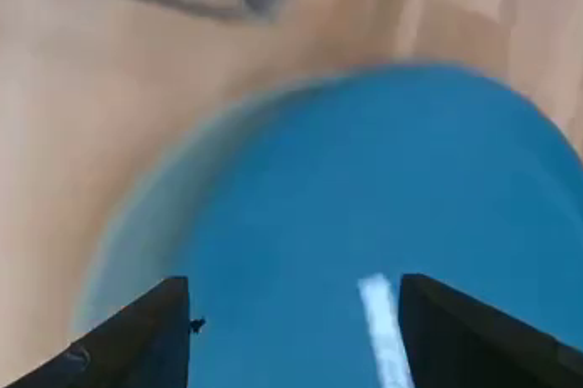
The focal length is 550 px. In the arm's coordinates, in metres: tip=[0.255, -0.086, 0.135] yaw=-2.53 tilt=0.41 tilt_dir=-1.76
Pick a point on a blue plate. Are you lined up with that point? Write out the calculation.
Blue plate: pixel (427, 205)
Going straight down, the gripper lands at: (193, 244)
Gap right in the image ~ 0.107 m
Gap up in the image ~ 0.012 m
Image right, in the arm's axes = (cos(yaw), sin(yaw)) = (cos(-2.53), sin(-2.53)) = (-0.819, -0.574)
Image up, in the arm's axes = (-sin(yaw), cos(yaw)) = (0.574, -0.819)
Move = gap right * image right + gap up * image up = 0.107 * (-0.819, -0.574) + 0.012 * (0.574, -0.819) = (-0.081, -0.071) m
Goal = tip + move = (0.255, -0.086) + (-0.081, -0.071) = (0.174, -0.157) m
Distance to move = sqrt((-0.081)**2 + (-0.071)**2) = 0.108 m
Lined up (within 0.02 m)? 0.108 >= 0.02, so no
